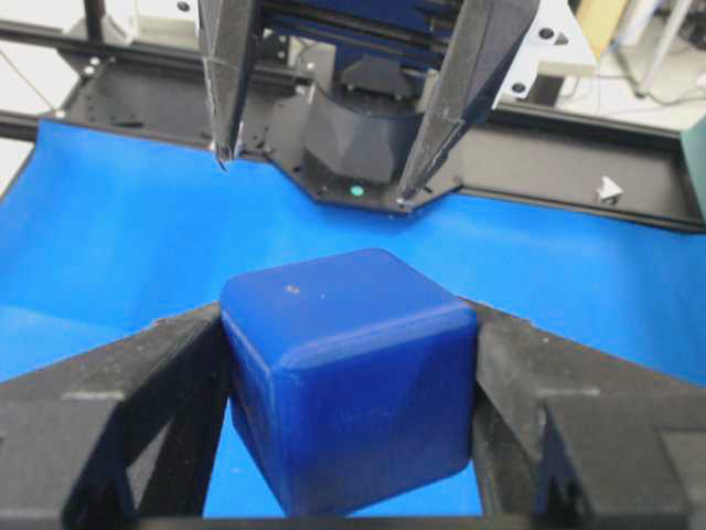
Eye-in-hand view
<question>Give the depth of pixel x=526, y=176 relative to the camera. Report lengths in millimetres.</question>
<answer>746 mm.</answer>
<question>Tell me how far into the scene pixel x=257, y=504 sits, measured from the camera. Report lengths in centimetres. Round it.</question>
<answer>48 cm.</answer>
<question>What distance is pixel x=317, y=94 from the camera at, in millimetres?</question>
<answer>664 mm.</answer>
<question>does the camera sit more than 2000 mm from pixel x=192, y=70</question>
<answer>No.</answer>
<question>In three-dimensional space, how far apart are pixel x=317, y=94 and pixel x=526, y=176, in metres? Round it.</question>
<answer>0.24 m.</answer>
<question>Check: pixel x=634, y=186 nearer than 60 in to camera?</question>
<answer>Yes.</answer>
